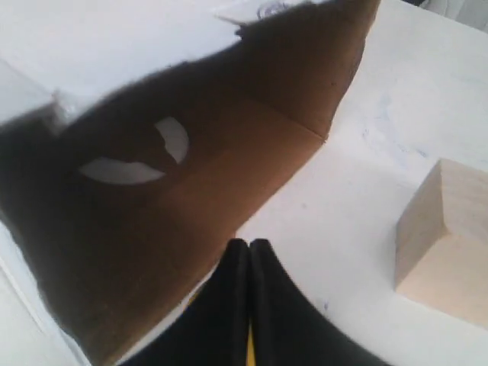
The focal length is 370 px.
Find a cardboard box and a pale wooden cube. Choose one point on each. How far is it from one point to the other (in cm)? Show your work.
Cardboard box: pixel (116, 253), depth ≈ 20.2 cm
Pale wooden cube: pixel (441, 271), depth ≈ 19.4 cm
Gap across the image ≈ 17.0 cm
Depth gap = 20.2 − 19.4 = 0.8 cm
Distance = √(gap across the image² + depth gap²) = √(17.0² + 0.8²) = 17.0 cm
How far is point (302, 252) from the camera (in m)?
0.229
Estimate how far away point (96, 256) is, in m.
0.200
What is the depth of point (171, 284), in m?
0.194
